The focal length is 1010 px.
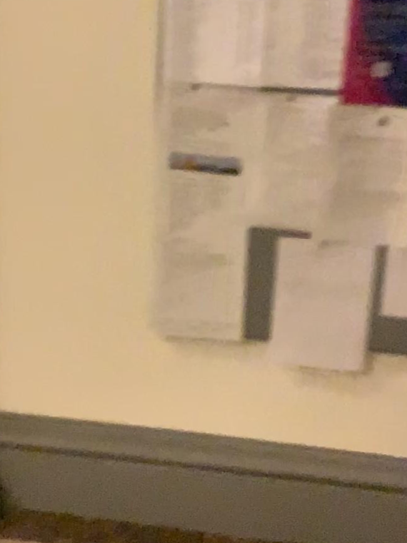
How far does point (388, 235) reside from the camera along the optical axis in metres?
2.12

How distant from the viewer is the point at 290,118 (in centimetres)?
206

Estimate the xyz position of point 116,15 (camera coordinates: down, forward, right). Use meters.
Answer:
(-0.53, 2.06, -0.18)

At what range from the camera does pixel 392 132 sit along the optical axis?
205 centimetres

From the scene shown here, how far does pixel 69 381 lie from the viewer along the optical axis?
7.81 feet

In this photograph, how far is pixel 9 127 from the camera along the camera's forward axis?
2.17 m

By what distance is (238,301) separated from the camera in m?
2.23

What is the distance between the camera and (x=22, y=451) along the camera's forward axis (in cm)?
242

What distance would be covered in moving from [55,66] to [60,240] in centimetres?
39

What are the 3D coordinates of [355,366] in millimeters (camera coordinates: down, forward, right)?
(212, 2276, 338)

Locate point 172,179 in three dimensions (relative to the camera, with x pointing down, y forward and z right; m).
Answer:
(-0.20, 2.16, -0.07)

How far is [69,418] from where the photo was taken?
2404 millimetres

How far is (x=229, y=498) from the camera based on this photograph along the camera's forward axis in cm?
241
